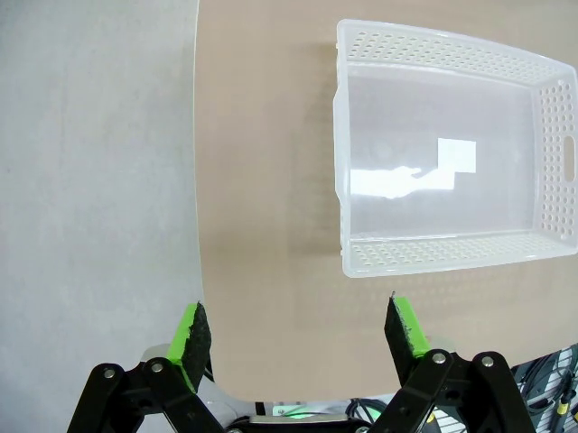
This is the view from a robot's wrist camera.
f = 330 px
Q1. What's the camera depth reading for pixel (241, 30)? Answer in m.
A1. 0.298 metres

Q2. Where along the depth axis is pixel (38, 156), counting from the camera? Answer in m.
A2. 1.165 metres

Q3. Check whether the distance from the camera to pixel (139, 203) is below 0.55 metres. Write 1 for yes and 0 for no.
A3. 0

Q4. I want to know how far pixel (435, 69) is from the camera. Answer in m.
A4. 0.304 metres

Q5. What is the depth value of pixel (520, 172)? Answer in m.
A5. 0.326 metres

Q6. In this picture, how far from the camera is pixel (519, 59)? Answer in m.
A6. 0.244 metres

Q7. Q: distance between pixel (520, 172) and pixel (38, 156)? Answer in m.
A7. 1.669 metres

